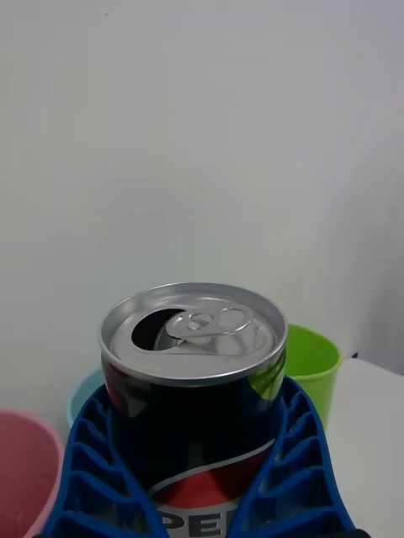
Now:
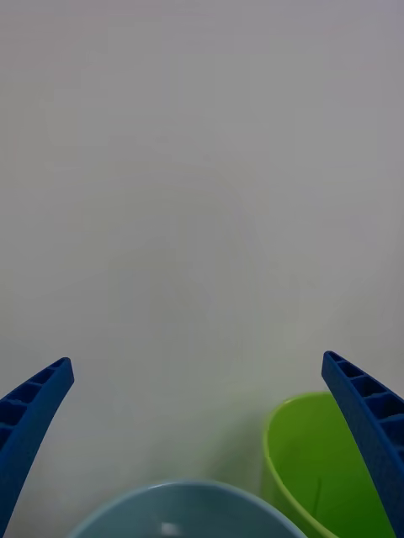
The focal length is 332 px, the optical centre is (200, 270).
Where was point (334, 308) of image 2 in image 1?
[266, 269]
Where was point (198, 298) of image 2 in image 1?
[167, 251]
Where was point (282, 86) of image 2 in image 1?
[215, 120]
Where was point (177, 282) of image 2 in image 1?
[153, 240]
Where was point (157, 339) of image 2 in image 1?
[142, 276]
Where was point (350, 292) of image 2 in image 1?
[277, 257]
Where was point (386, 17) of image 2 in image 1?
[283, 76]
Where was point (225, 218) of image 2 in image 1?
[182, 202]
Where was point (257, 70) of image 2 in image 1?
[199, 111]
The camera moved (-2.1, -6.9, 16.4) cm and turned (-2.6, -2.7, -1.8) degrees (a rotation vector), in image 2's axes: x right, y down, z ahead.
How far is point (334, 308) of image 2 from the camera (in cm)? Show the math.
Same point in image 1: (266, 269)
Lens distortion: small
Without the rotation = (266, 269) rotated by (2.6, 2.7, 1.8) degrees = (283, 256)
Parallax in y = 256 - 308 = -52 px
Pixels from centre = 256 - 270 = -14 px
Depth = (focal length × move down - pixels from centre × move ahead) / parallax = (332 × (-6.9) - (-14) × 16.4) / (-52) = (-2290.8 - (-229.6)) / (-52) = -2061.2 / (-52) = 39.6 cm
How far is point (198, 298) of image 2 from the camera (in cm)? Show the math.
Same point in image 1: (167, 251)
Lens distortion: small
Without the rotation = (167, 251) rotated by (2.6, 2.7, 1.8) degrees = (183, 235)
Parallax in y = 235 - 298 = -63 px
Pixels from centre = 235 - 270 = -35 px
Depth = (focal length × move down - pixels from centre × move ahead) / parallax = (332 × (-6.9) - (-35) × 16.4) / (-63) = (-2290.8 - (-574)) / (-63) = -1716.8 / (-63) = 27.3 cm
